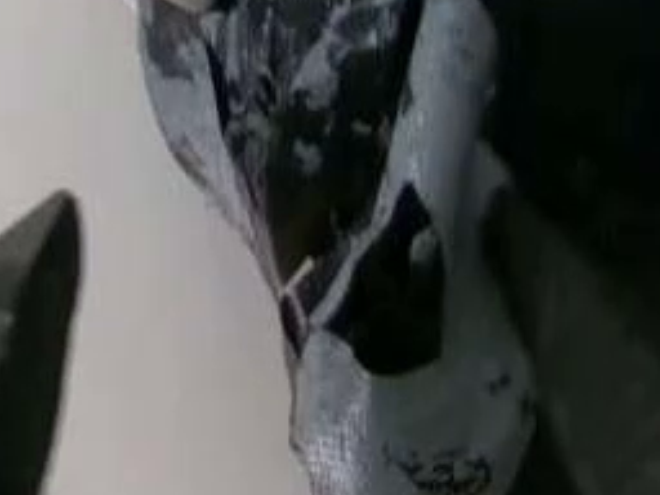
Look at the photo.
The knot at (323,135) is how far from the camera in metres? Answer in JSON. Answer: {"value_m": 0.126}
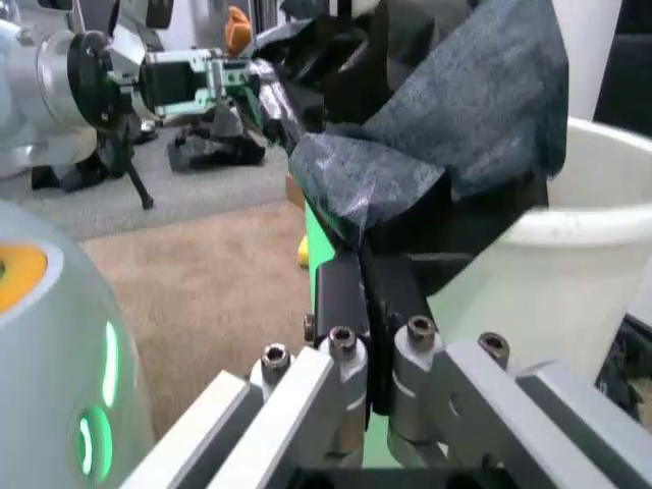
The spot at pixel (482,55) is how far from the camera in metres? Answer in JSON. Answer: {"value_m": 0.125}
